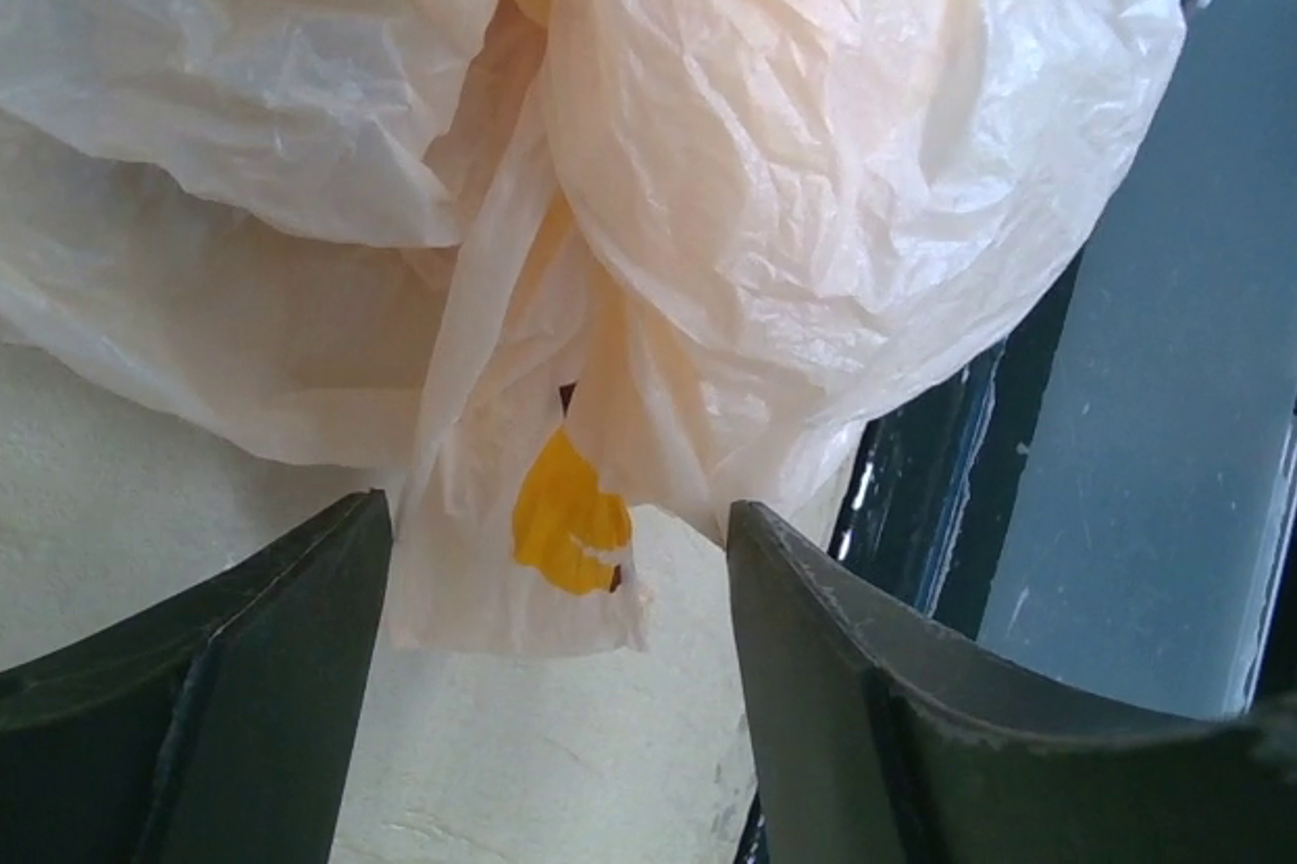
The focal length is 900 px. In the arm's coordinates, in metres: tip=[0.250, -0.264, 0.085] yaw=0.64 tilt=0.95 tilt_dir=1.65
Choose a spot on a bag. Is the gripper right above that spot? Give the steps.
Bag: pixel (542, 248)
Going straight down, the gripper lands at: (549, 516)
Offset right in the image ≈ -0.009 m
Offset up in the image ≈ 0.044 m
Image right, in the arm's axes = (cos(yaw), sin(yaw)) = (cos(0.64), sin(0.64)) = (0.802, 0.597)
Image up, in the arm's axes = (-sin(yaw), cos(yaw)) = (-0.597, 0.802)
Move = offset right × image right + offset up × image up = -0.009 × (0.802, 0.597) + 0.044 × (-0.597, 0.802) = (-0.033, 0.030) m
Goal = tip + move = (0.250, -0.264) + (-0.033, 0.030) = (0.217, -0.234) m
Distance to move = √((-0.033)² + 0.030²) = 0.045 m
Lined up (within 0.02 m)? 0.045 ≥ 0.02, so no
